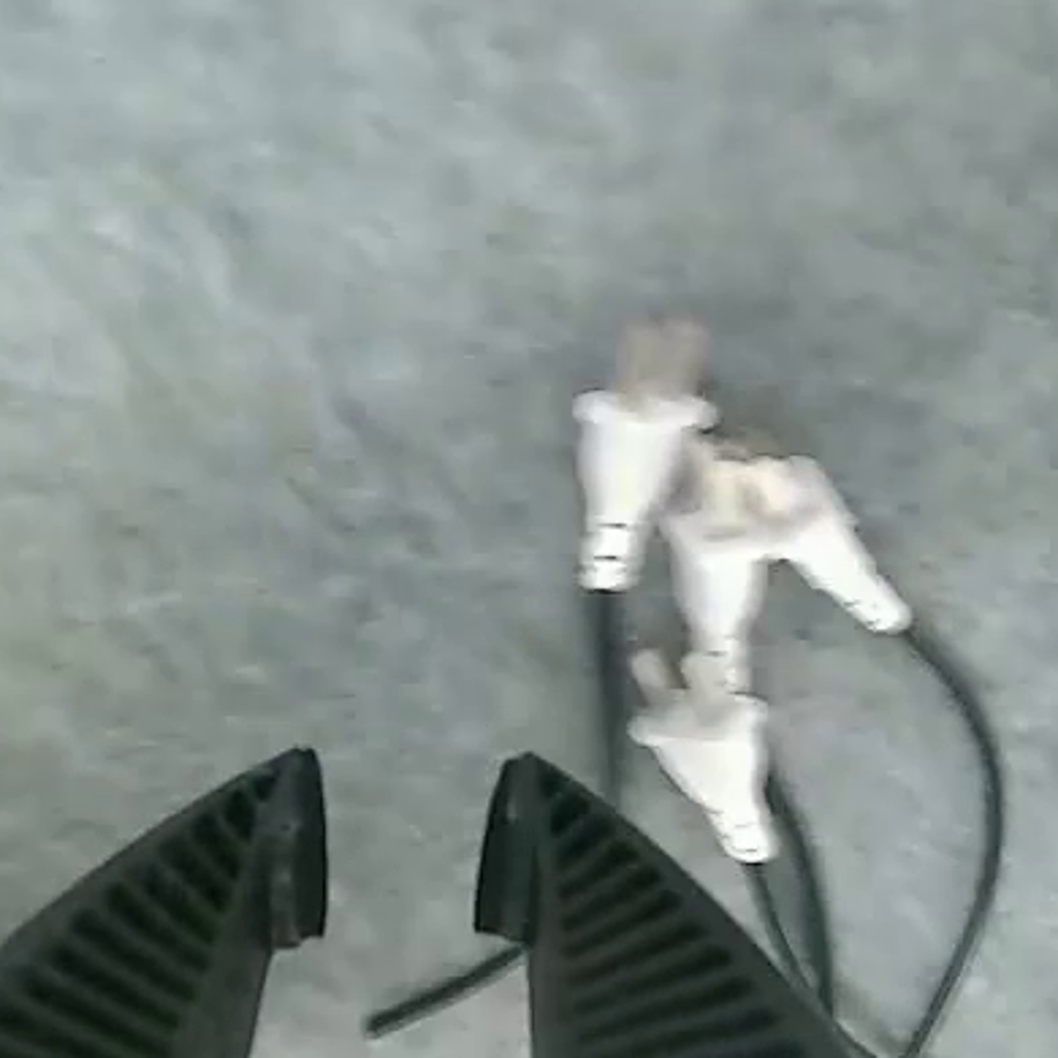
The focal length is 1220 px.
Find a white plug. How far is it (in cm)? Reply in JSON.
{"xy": [703, 731], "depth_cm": 24.1}
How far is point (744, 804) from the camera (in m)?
0.25
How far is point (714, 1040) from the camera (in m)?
0.09
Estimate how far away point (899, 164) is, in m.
0.23
